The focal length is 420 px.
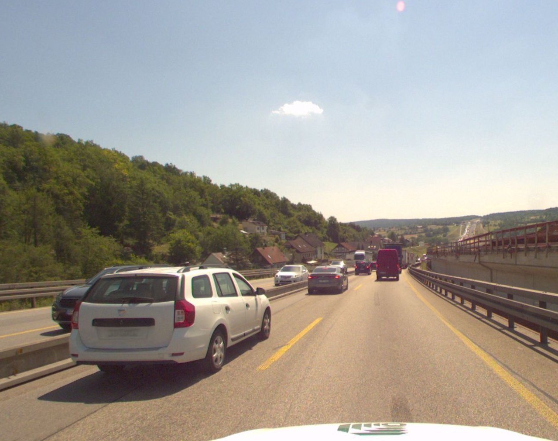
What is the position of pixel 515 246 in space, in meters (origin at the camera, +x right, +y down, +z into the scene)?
(15.01, 1.47, 24.39)

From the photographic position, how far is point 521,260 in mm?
23609

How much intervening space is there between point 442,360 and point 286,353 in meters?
2.63

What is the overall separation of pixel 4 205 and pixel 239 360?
75.8 m

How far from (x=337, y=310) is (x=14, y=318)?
938 cm

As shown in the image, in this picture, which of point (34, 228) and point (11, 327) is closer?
point (11, 327)

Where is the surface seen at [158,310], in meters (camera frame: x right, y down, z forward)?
(-1.33, 1.04, 5.23)

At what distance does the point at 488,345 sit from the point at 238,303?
4.50 metres

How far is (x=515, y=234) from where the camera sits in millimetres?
24017

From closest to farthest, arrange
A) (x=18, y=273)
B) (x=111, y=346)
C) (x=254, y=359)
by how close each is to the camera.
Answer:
(x=111, y=346), (x=254, y=359), (x=18, y=273)

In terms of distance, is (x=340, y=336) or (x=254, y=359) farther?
(x=340, y=336)

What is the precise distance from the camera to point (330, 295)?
2012 centimetres

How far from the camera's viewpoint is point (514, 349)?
21.6ft

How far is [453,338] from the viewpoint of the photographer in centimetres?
784

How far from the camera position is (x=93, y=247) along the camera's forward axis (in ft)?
241

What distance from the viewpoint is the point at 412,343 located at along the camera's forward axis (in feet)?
24.5

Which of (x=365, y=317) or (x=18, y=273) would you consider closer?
(x=365, y=317)

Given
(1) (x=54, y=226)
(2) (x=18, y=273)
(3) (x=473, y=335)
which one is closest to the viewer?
(3) (x=473, y=335)

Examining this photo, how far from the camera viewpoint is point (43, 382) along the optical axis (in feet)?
20.4

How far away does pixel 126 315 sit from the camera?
5.16 meters

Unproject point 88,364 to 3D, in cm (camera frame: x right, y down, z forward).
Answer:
(-202, 159, 508)

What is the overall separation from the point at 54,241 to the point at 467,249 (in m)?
58.5

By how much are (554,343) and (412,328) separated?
3.06 metres
